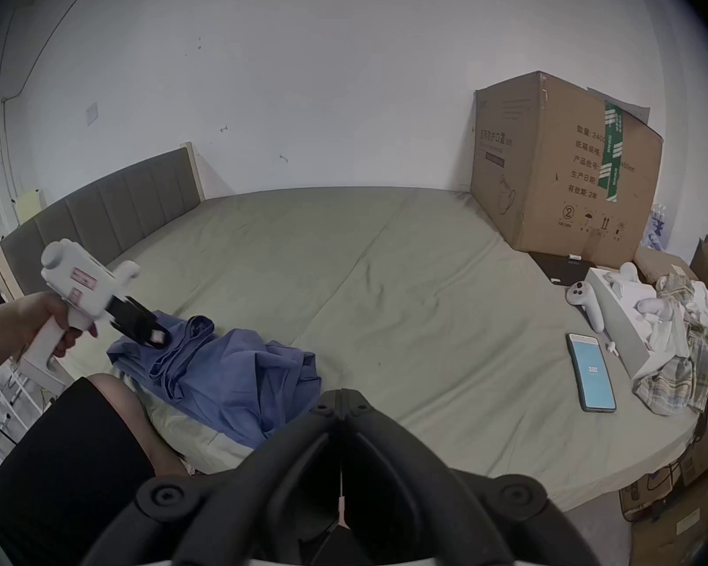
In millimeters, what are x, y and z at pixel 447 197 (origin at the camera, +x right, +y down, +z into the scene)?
(416, -380, 1031)

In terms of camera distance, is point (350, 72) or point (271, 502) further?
point (350, 72)

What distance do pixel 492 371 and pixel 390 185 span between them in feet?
3.471

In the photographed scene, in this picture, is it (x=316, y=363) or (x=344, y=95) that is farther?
(x=344, y=95)

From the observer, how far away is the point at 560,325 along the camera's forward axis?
0.385 meters

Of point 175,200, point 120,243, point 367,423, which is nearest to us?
point 367,423

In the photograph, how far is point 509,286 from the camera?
0.492m

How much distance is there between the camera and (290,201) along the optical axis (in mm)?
1037

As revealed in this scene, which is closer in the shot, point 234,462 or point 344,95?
point 234,462

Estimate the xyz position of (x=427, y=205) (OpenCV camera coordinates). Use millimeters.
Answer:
(284, -298, 917)

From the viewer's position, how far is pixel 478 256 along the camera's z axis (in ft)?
1.957

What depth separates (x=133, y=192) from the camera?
82.3 centimetres

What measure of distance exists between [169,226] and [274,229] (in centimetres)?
67.1

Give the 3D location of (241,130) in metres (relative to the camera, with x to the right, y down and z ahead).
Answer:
(-0.589, -0.822, 1.103)

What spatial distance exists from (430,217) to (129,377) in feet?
2.997

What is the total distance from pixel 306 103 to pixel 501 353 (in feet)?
4.120

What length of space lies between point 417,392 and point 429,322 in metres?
0.139

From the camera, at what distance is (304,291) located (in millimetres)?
499

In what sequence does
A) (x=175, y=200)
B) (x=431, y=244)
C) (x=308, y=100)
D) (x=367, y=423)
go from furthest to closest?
(x=175, y=200) > (x=308, y=100) > (x=431, y=244) > (x=367, y=423)

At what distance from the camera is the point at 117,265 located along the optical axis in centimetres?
70.0

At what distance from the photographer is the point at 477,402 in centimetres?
29.0

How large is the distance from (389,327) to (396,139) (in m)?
0.996

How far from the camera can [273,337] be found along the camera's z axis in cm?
39.7
